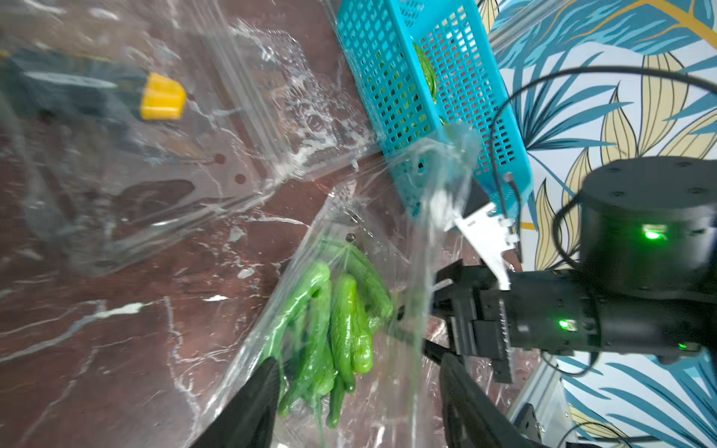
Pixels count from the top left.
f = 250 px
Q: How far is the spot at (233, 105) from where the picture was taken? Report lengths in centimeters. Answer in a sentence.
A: That's 23.3 centimetres.
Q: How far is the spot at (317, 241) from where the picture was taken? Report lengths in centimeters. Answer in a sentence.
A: That's 25.9 centimetres.
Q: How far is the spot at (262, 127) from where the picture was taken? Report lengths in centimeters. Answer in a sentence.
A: That's 24.7 centimetres.
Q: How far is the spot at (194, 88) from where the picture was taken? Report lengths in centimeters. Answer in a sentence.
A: That's 21.5 centimetres.
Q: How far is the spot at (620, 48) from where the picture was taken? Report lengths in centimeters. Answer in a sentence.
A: That's 49.3 centimetres.
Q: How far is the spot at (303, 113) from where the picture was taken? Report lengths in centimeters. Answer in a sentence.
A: That's 28.1 centimetres.
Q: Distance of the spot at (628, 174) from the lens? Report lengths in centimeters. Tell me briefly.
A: About 16.5 centimetres.
